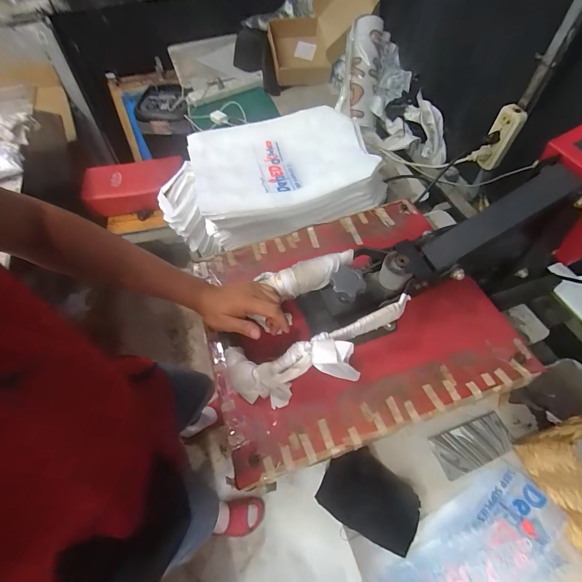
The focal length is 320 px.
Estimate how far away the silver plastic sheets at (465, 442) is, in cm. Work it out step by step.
Opposite edges: (437, 460), (505, 426)
Real size ≈ 13.6 cm
Size in pixels = √((505 - 437)² + (460 - 426)²) = 76 px
Depth = focal length × real size / size in pixels = 320 × 13.6 / 76 = 57.3 cm
